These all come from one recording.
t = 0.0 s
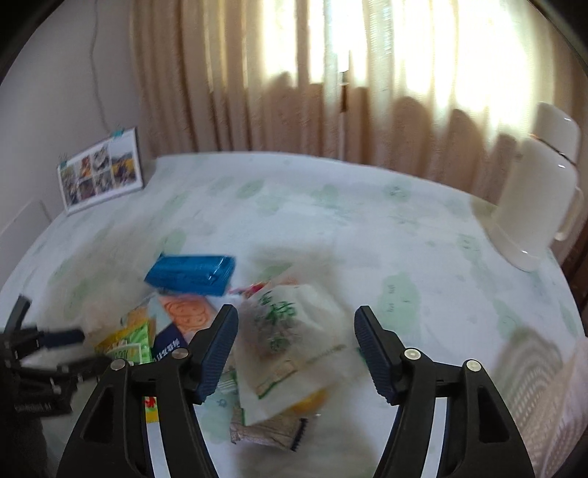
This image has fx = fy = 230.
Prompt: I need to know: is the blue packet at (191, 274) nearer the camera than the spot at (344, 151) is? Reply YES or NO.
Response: YES

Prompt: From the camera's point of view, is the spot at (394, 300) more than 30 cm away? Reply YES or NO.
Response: NO

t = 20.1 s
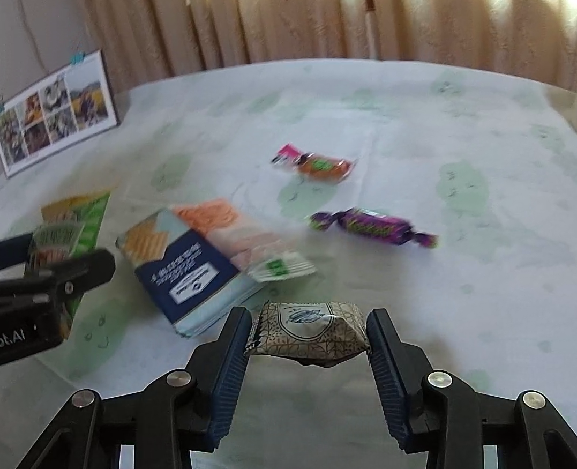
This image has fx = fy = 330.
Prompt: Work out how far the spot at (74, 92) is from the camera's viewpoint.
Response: The camera is 44.5 cm from the spot at (74, 92).

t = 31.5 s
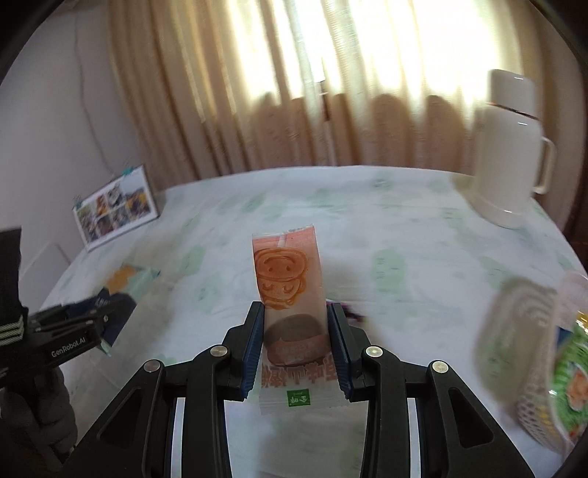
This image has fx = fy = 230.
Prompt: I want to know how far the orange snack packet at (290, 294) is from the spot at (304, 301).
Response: Close to 0.8 cm.

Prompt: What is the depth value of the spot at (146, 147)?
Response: The spot at (146, 147) sits about 98.7 cm away.

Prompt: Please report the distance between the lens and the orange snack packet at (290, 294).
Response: Maybe 11.5 cm.

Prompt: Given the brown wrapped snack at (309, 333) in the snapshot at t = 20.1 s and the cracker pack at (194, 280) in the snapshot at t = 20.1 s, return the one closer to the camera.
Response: the brown wrapped snack

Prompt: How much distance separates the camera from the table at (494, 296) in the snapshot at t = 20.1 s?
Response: I'd say 15.7 cm.

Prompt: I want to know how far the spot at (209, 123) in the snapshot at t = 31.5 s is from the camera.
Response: Close to 82.6 cm.

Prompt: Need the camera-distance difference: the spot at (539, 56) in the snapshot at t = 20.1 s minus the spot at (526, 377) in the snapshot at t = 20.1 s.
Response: Estimated 48.6 cm.

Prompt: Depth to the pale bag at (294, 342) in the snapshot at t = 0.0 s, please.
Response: Depth: 12.7 cm.

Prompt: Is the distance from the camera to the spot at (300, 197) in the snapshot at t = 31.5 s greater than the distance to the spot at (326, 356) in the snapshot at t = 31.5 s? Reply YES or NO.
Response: YES

